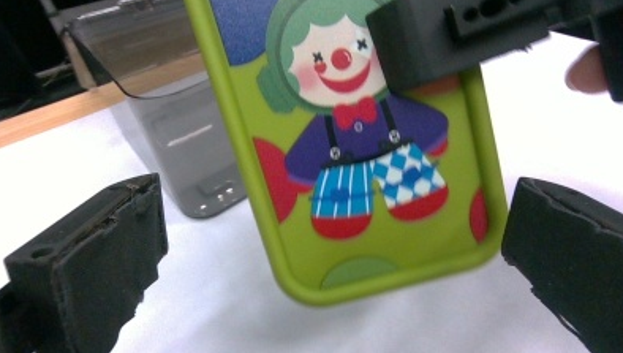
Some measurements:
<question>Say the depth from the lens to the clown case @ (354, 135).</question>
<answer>90 millimeters.</answer>
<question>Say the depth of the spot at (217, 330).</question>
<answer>183 millimeters.</answer>
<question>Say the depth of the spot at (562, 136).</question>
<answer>293 millimeters.</answer>
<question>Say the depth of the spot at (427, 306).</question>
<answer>191 millimeters.</answer>
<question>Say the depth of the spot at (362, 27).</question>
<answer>87 millimeters.</answer>
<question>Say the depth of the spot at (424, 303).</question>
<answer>192 millimeters.</answer>
